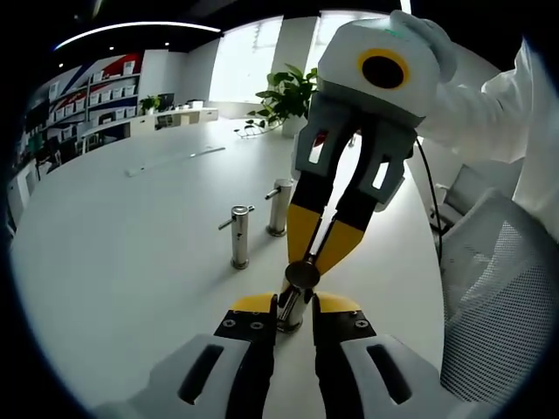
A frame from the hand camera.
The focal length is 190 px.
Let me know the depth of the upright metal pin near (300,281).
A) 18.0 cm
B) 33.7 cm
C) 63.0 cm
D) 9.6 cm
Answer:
D) 9.6 cm
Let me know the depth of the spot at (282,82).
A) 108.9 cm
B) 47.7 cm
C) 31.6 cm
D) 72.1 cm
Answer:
D) 72.1 cm
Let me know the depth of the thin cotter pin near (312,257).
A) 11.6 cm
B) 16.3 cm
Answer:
A) 11.6 cm
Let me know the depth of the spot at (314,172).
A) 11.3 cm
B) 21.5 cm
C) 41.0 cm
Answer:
A) 11.3 cm
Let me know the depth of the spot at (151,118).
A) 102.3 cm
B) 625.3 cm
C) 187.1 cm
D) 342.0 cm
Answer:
C) 187.1 cm
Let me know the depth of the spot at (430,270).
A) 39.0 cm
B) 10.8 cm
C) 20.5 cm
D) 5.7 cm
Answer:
C) 20.5 cm
